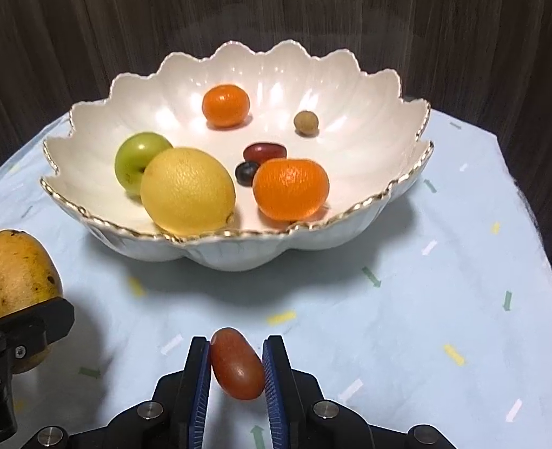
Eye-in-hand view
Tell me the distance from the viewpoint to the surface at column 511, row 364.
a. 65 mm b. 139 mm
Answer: b. 139 mm
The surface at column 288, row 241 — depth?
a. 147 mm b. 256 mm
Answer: a. 147 mm
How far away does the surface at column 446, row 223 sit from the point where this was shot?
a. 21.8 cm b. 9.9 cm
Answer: a. 21.8 cm
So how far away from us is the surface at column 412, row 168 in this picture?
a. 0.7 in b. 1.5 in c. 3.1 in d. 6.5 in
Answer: d. 6.5 in
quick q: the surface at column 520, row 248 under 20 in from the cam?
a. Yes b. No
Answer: a. Yes
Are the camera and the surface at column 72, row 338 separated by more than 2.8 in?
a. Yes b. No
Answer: a. Yes
